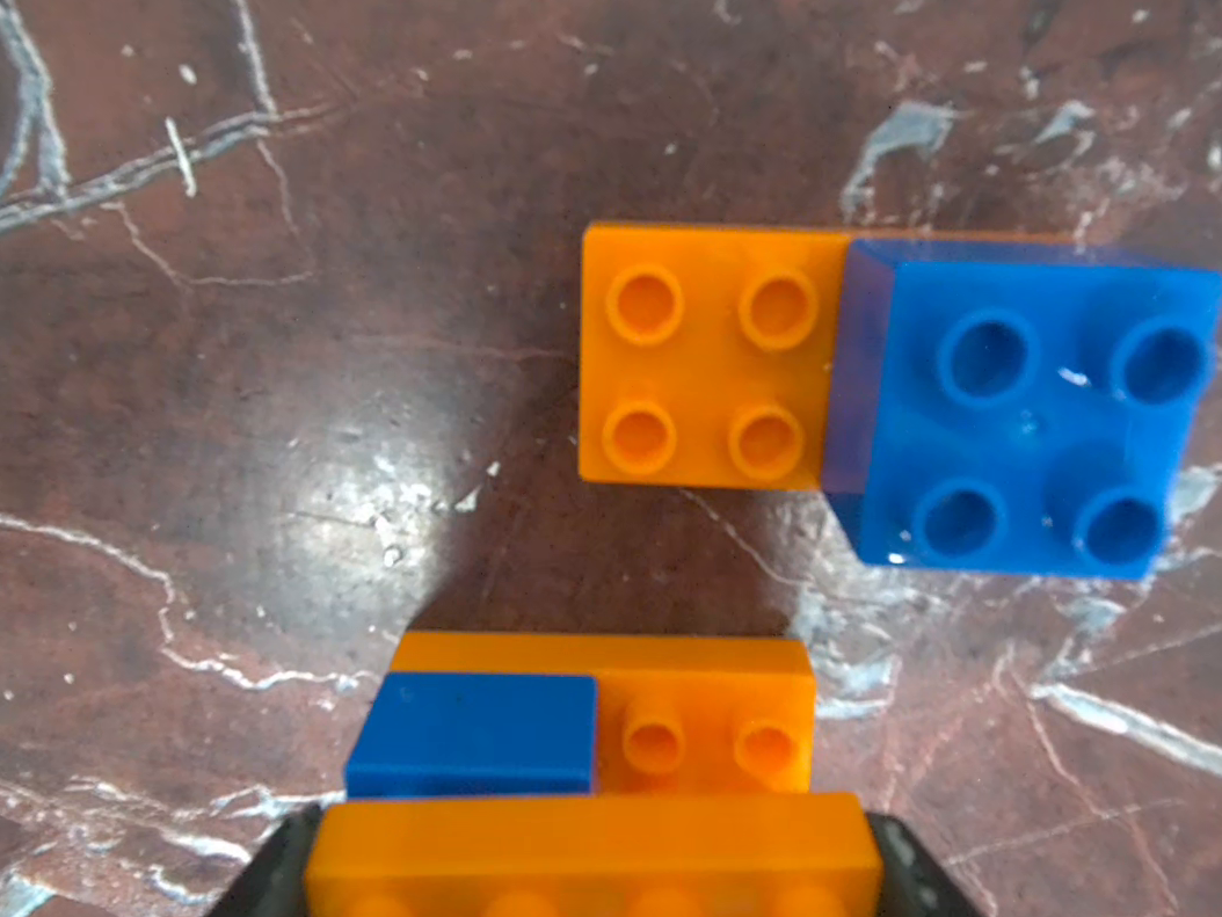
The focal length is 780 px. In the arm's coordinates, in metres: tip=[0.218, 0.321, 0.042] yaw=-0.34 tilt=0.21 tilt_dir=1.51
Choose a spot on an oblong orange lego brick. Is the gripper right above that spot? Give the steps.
Oblong orange lego brick: pixel (583, 838)
Spot straight below the gripper: (591, 853)
Offset right in the picture ≈ -0.001 m
Offset up in the picture ≈ 0.008 m
Picture right, in the arm's axes = (cos(yaw), sin(yaw)) = (cos(-0.34), sin(-0.34)) = (0.943, -0.333)
Picture up, in the arm's axes = (-sin(yaw), cos(yaw)) = (0.333, 0.943)
Move = offset right × picture right + offset up × picture up = -0.001 × (0.943, -0.333) + 0.008 × (0.333, 0.943) = (0.002, 0.008) m
Target = tip + move = (0.218, 0.321) + (0.002, 0.008) = (0.220, 0.329) m
Distance to move = √(0.002² + 0.008²) = 0.008 m
Lined up (within 0.02 m)? 0.008 < 0.02, so yes
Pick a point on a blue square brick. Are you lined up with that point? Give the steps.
Blue square brick: pixel (902, 399)
Spot straight below the gripper: (591, 853)
Offset right in the picture ≈ 0.031 m
Offset up in the picture ≈ 0.053 m
Picture right, in the arm's axes = (cos(yaw), sin(yaw)) = (cos(-0.34), sin(-0.34)) = (0.943, -0.333)
Picture up, in the arm's axes = (-sin(yaw), cos(yaw)) = (0.333, 0.943)
Move = offset right × picture right + offset up × picture up = 0.031 × (0.943, -0.333) + 0.053 × (0.333, 0.943) = (0.047, 0.040) m
Target = tip + move = (0.218, 0.321) + (0.047, 0.040) = (0.265, 0.361) m
Distance to move = √(0.047² + 0.040²) = 0.062 m
Lined up (within 0.02 m)? 0.062 ≥ 0.02, so no
